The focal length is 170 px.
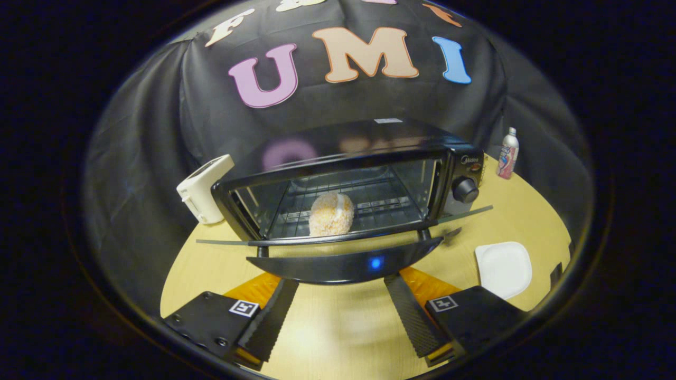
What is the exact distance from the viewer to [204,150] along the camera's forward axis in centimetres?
60.8

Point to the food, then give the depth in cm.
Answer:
(330,214), 20.4 cm

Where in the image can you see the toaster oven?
(364, 179)

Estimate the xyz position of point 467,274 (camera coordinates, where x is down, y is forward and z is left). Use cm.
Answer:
(14.4, 19.7, -20.4)

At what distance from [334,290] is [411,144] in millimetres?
245

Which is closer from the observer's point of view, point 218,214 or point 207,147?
point 218,214

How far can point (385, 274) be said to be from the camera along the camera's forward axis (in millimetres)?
89

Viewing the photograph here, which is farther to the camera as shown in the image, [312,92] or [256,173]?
[312,92]

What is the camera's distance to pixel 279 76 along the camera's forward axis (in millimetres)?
444

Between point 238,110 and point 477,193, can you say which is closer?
point 477,193

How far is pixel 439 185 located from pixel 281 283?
0.646 feet

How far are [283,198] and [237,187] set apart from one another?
0.511 ft

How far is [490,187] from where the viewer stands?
38.9 cm

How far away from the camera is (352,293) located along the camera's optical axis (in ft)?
0.694

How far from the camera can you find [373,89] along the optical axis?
0.489 meters

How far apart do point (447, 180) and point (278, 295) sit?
0.206 metres

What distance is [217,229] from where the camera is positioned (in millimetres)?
381

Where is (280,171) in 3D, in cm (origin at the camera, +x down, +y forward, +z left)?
(-2.9, 16.1, 6.1)

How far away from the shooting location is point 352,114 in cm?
55.4
